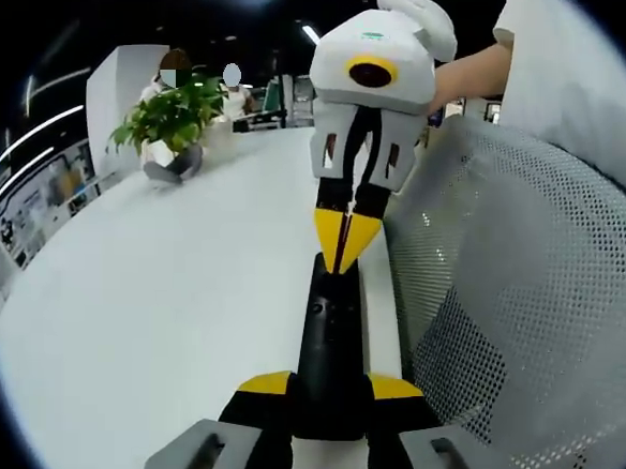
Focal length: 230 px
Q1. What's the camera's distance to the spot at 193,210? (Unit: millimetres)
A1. 343 mm

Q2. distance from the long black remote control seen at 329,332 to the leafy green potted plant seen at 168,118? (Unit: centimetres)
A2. 63.8 cm

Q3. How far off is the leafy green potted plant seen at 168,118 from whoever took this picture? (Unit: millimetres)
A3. 456 mm

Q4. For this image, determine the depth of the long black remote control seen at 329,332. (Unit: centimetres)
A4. 13.4 cm

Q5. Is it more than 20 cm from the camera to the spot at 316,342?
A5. no

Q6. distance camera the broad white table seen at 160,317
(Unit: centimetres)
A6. 16.1 cm

